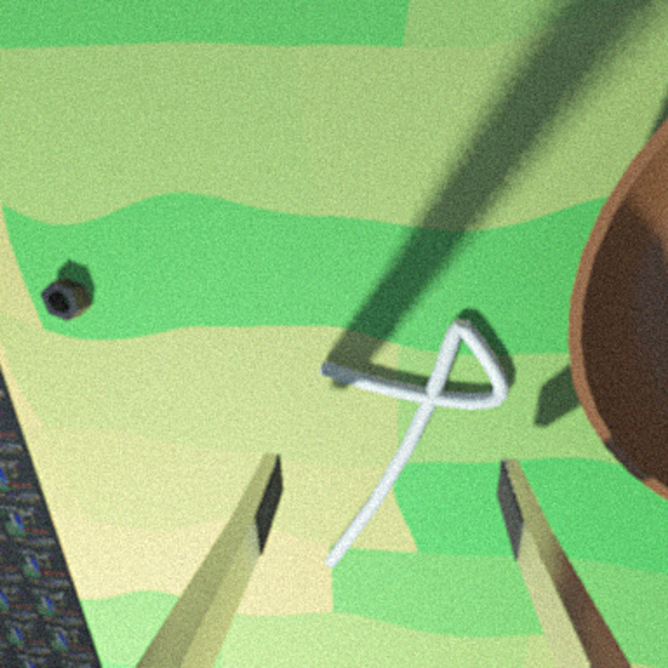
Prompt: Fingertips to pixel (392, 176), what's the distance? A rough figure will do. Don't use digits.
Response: nine centimetres

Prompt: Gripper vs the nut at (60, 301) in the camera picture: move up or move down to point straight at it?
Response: up

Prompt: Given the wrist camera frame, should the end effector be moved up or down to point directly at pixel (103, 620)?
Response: down

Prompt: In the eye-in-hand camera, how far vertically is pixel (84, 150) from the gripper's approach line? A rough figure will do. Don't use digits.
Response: up by ten centimetres

